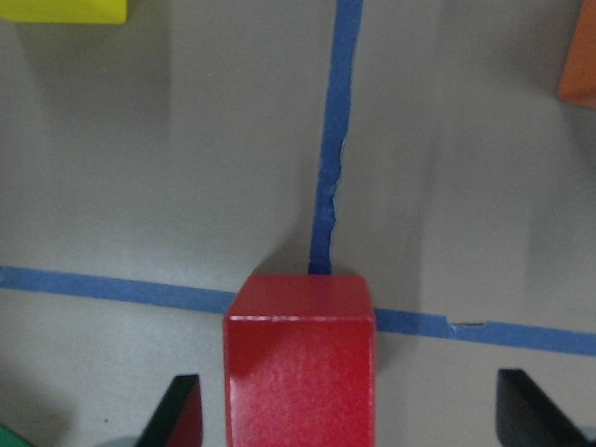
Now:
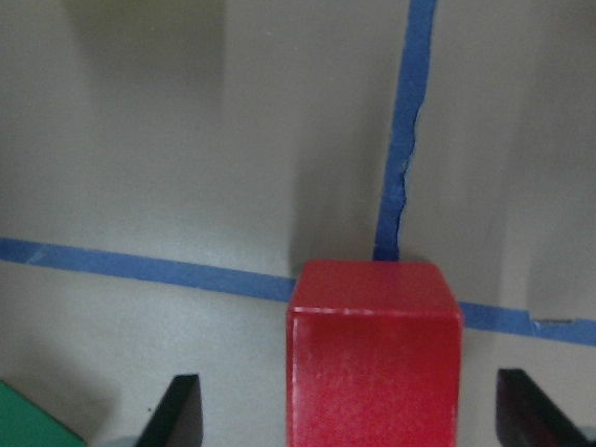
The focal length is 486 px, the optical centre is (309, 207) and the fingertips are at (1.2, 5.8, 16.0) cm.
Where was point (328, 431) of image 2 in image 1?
[263, 426]
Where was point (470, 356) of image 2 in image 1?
[397, 358]
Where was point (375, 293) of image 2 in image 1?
[304, 302]
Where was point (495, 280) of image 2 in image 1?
[415, 289]
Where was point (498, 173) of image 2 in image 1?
[413, 195]
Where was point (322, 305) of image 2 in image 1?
[255, 313]
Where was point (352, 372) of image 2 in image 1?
[281, 372]
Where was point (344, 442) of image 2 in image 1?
[277, 435]
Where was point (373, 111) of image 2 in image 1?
[303, 142]
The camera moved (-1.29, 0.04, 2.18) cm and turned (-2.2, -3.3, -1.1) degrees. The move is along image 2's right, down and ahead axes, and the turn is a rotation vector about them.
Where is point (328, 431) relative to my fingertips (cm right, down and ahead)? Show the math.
Match in image 1: (263, 426)
Lens distortion: small
Without the rotation = (263, 426) rotated by (2.2, 3.3, 1.1) degrees = (288, 402)
Shift in x = 288 - 328 = -40 px
Pixels from centre = 288 - 309 = -21 px
Depth = (focal length × move right - pixels from centre × move ahead) / shift = (486 × (-1.29) - (-21) × 2.18) / (-40) = (-626.94 - (-45.78)) / (-40) = -581.16 / (-40) = 14.5 cm
Right of the camera = (x - centre x) × depth / focal length = (328 - 309) × 14.5 / 486 = 0.6 cm
Down from the camera = (y - centre y) × depth / focal length = (431 - 207) × 14.5 / 486 = 6.7 cm
Offset = (right, down, depth) - fingertips = (0.6, 6.7, 14.5) - (1.2, 5.8, 16.0) = (-0.6, 0.9, -1.5) cm
If I closed now, would that point be between the fingertips? yes
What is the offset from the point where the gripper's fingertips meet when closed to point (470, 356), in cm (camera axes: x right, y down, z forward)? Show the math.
Match in image 1: (397, 358)
Lens distortion: small
Without the rotation = (397, 358) rotated by (2.2, 3.3, 1.1) degrees = (422, 341)
Shift in x = 422 - 470 = -48 px
Pixels from centre = 422 - 309 = 113 px
Depth = (focal length × move right - pixels from centre × move ahead) / shift = (486 × (-1.29) - 113 × 2.18) / (-48) = (-626.94 - 246.34) / (-48) = -873.28 / (-48) = 18.2 cm
Right of the camera = (x - centre x) × depth / focal length = (470 - 309) × 18.2 / 486 = 6.0 cm
Down from the camera = (y - centre y) × depth / focal length = (356 - 207) × 18.2 / 486 = 5.6 cm
Offset = (right, down, depth) - fingertips = (6.0, 5.6, 18.2) - (1.2, 5.8, 16.0) = (4.8, -0.2, 2.2) cm
If I closed now, would that point be between the fingertips? no
